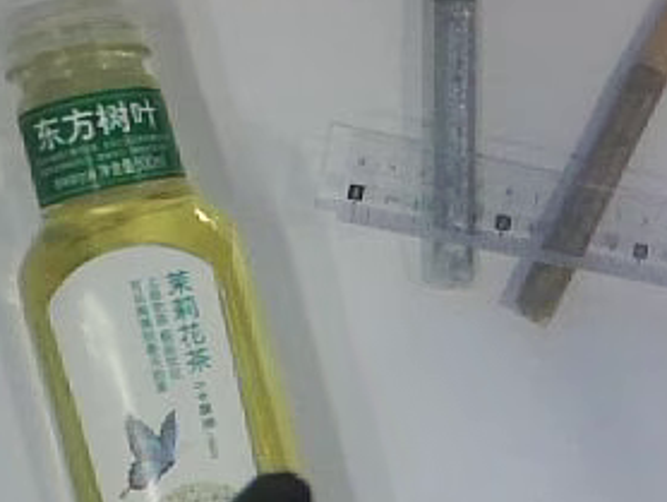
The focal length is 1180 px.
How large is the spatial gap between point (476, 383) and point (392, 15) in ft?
0.425

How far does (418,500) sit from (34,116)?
0.568 feet

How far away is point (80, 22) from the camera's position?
348 millimetres

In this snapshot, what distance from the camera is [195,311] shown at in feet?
1.096

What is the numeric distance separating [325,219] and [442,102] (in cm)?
5.6

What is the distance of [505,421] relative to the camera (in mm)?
404

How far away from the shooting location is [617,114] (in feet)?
1.328

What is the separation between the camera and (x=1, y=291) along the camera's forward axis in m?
0.387

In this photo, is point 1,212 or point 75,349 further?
point 1,212

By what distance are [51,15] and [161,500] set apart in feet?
0.455

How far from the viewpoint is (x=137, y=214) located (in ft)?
1.115

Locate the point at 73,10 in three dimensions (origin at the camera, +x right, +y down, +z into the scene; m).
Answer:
(-0.072, -0.068, 0.349)

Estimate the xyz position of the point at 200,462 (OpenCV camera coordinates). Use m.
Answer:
(-0.036, 0.058, 0.332)

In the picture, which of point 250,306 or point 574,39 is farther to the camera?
point 574,39

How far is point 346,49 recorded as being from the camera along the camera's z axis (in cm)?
40.3

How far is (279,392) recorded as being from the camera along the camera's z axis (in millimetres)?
353

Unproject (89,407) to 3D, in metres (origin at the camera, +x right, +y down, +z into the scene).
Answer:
(-0.064, 0.042, 0.332)

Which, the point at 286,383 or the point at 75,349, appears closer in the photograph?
the point at 75,349

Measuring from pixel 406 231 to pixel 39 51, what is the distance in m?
0.126

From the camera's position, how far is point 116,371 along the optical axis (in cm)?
33.1

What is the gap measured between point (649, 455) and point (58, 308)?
20.8 cm
